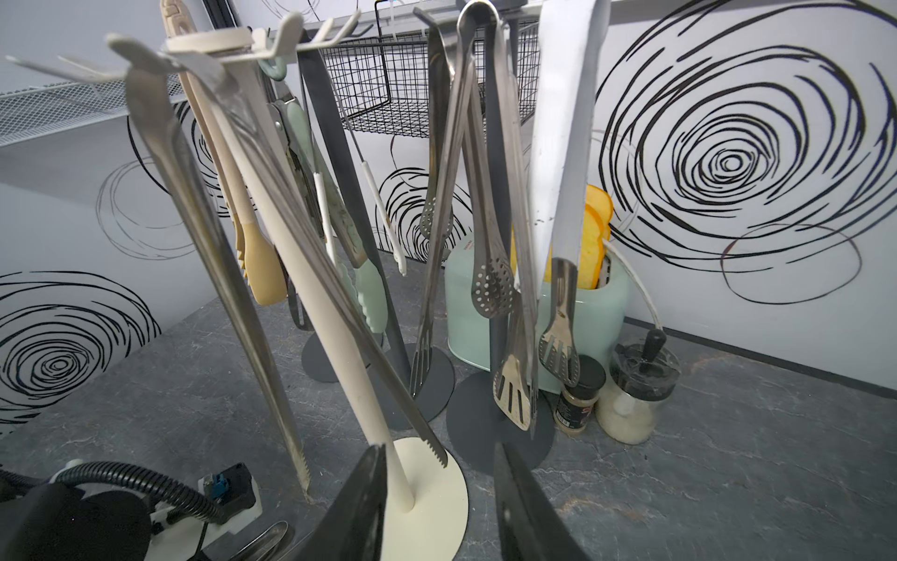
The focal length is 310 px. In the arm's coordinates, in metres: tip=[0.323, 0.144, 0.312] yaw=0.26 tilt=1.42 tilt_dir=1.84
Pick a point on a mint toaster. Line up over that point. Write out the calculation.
Mint toaster: pixel (596, 321)
Going straight down, the gripper lands: below the image
Gap right in the image ~ 0.155 m
Gap up in the image ~ 0.207 m
Image right, in the arm's axes = (cos(yaw), sin(yaw)) = (cos(0.26), sin(0.26)) = (0.966, 0.257)
Image up, in the arm's axes = (-sin(yaw), cos(yaw)) = (-0.257, 0.966)
Move = gap right * image right + gap up * image up = 0.155 * (0.966, 0.257) + 0.207 * (-0.257, 0.966) = (0.097, 0.240) m
Goal = tip + move = (0.323, 0.144) + (0.097, 0.240) = (0.420, 0.384) m
Length of the move = sqrt(0.097**2 + 0.240**2) = 0.259 m
Lined up before moving (within 0.02 m)? 0.259 >= 0.02, so no
